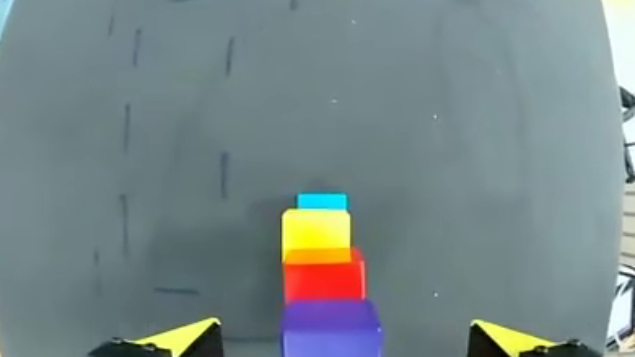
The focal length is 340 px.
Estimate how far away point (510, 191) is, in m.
0.257
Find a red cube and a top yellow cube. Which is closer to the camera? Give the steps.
Red cube: at (306, 281), depth ≈ 12.4 cm
Top yellow cube: at (306, 229), depth ≈ 15.2 cm
Comparison: 12.4 < 15.2
Closer: red cube
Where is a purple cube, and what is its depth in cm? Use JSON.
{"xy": [332, 338], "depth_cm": 8.8}
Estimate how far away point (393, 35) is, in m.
0.245
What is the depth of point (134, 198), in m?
0.227
